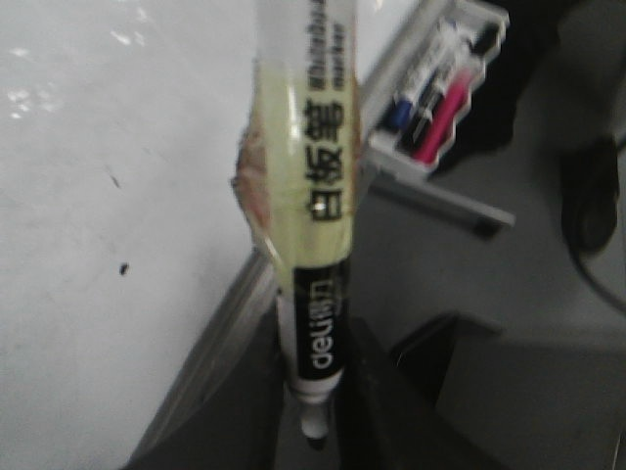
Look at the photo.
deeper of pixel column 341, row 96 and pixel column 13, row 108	Pixel column 13, row 108.
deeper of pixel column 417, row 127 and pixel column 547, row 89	Pixel column 547, row 89.
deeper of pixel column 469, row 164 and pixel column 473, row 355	Pixel column 469, row 164.
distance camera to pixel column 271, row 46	6.8 centimetres.
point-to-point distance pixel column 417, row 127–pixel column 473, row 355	49.3 centimetres.
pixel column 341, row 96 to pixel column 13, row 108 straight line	9.9 centimetres.
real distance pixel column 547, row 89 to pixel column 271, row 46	144.4 centimetres.
